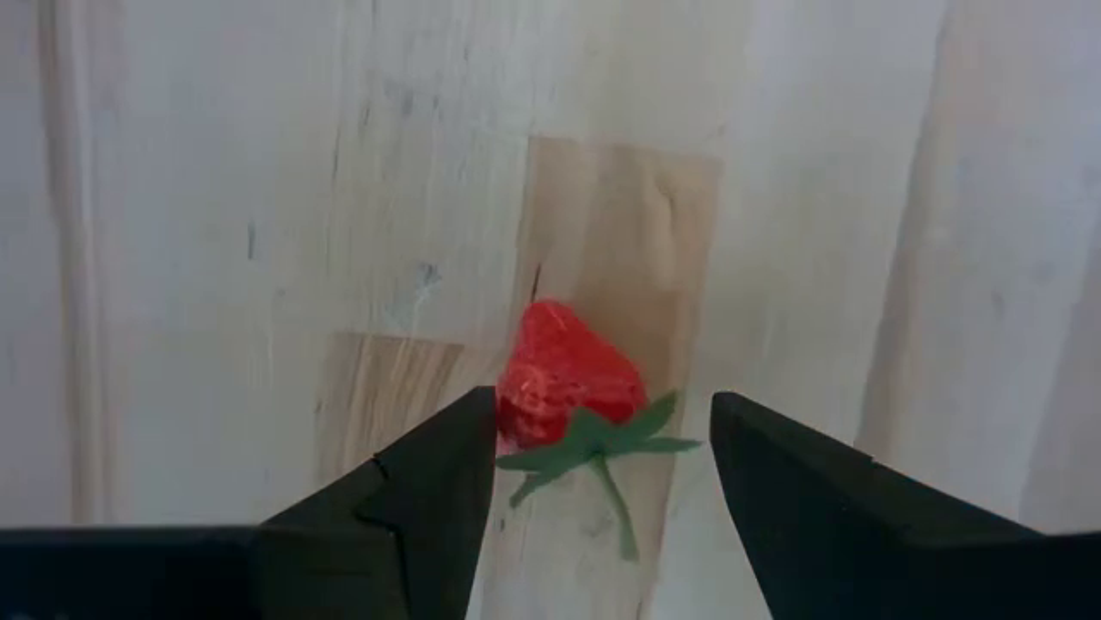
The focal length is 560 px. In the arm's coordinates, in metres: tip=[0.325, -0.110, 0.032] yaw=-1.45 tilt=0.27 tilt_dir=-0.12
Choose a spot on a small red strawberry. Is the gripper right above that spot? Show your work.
Small red strawberry: pixel (561, 383)
Going straight down, the gripper lands at: (606, 412)
Gap right in the image ~ -0.009 m
Gap up in the image ~ 0.006 m
Image right, in the arm's axes = (cos(yaw), sin(yaw)) = (cos(-1.45), sin(-1.45)) = (0.121, -0.993)
Image up, in the arm's axes = (-sin(yaw), cos(yaw)) = (0.993, 0.121)
Move = gap right * image right + gap up * image up = -0.009 * (0.121, -0.993) + 0.006 * (0.993, 0.121) = (0.005, 0.010) m
New position = tip + move = (0.325, -0.110) + (0.005, 0.010) = (0.330, -0.100) m
Length of the move = sqrt(0.005**2 + 0.010**2) = 0.011 m
Lined up (within 0.02 m)? 0.011 < 0.02, so yes
